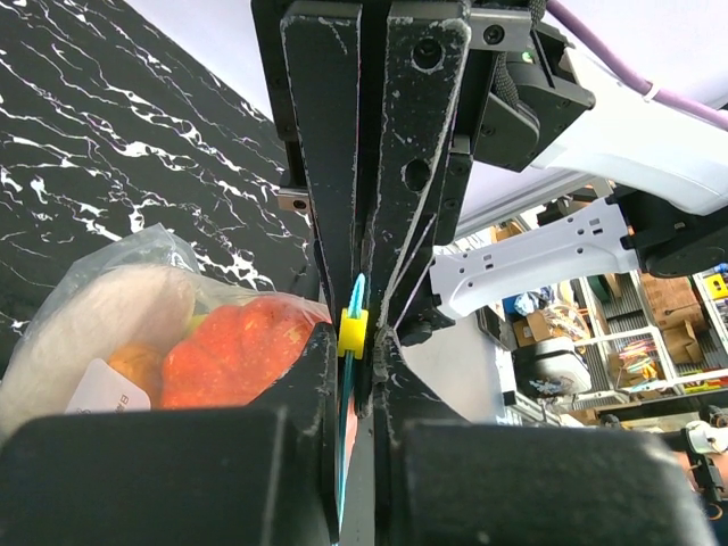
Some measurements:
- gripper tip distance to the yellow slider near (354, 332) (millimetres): 13
